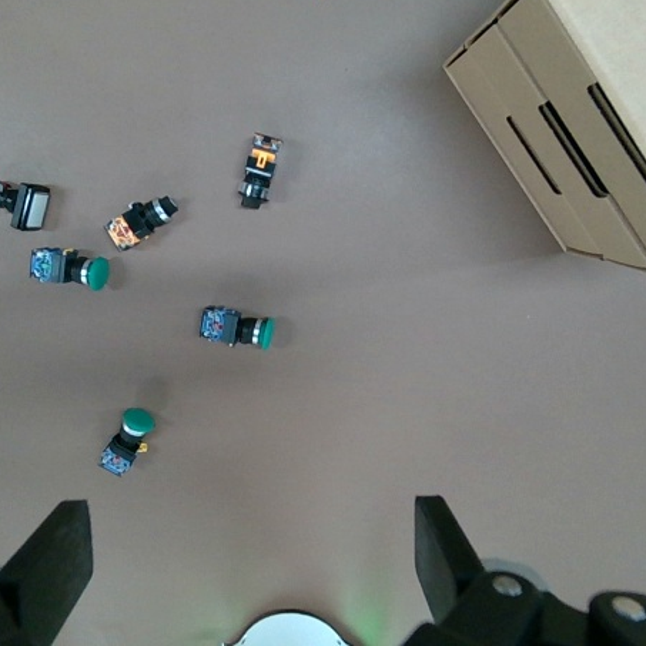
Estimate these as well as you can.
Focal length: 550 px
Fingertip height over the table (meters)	0.46
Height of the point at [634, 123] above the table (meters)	0.25
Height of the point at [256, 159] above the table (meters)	0.03
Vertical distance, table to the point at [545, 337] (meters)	0.00
